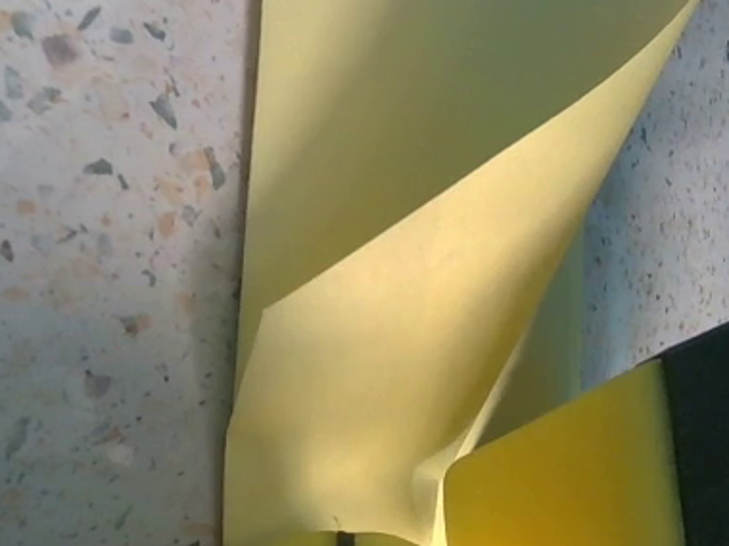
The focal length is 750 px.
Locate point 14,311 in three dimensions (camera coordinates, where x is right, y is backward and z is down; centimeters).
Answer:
(-3.2, -6.8, 0.4)

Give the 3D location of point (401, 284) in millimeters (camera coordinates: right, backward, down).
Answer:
(5, -102, 2)

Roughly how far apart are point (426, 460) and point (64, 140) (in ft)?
0.227

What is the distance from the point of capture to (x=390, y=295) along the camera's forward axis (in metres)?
0.101

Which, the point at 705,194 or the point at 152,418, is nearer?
the point at 152,418

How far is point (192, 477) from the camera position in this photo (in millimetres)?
83

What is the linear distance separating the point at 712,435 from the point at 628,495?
0.011 metres

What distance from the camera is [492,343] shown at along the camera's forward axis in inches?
4.73

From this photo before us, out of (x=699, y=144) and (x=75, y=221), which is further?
(x=699, y=144)

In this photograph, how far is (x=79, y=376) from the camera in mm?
73

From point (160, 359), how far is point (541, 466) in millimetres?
48

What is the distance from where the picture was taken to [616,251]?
174mm

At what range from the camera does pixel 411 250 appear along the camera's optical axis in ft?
0.336

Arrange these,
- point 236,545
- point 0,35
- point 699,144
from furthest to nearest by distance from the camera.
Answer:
point 699,144, point 236,545, point 0,35

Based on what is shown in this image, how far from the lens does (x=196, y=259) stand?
0.084m

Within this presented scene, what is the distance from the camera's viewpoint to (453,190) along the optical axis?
10.8 cm

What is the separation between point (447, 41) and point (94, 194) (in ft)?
0.202

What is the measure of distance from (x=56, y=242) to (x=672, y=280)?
6.82 inches

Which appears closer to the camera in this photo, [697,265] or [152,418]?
[152,418]

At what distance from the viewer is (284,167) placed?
92mm

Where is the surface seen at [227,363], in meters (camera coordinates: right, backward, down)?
(-0.016, -0.087, 0.011)

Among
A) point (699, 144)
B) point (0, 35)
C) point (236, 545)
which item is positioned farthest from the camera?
point (699, 144)
